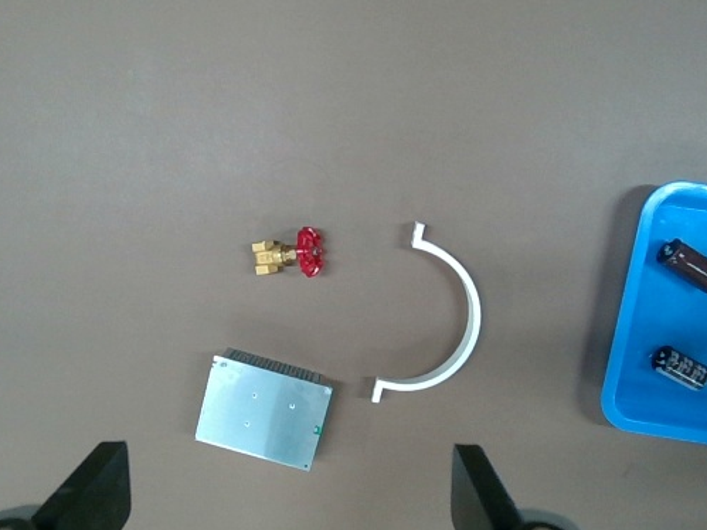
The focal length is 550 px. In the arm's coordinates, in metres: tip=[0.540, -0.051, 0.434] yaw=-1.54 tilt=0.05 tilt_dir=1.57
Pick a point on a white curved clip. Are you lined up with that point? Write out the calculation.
White curved clip: pixel (459, 356)
Where the gripper would land: (336, 288)
Gap right in the image ≈ 0.131 m
Gap up in the image ≈ -0.071 m
Image right, in the arm's axes = (cos(yaw), sin(yaw)) = (cos(-1.54), sin(-1.54)) = (0.031, -1.000)
Image up, in the arm's axes = (-sin(yaw), cos(yaw)) = (1.000, 0.031)
Move = gap right × image right + gap up × image up = 0.131 × (0.031, -1.000) + (-0.071) × (1.000, 0.031) = (-0.067, -0.133) m
Goal = tip + move = (0.540, -0.051) + (-0.067, -0.133) = (0.473, -0.184) m
Distance to move = √((-0.067)² + (-0.133)²) = 0.149 m
Lined up (within 0.02 m)? 0.149 ≥ 0.02, so no
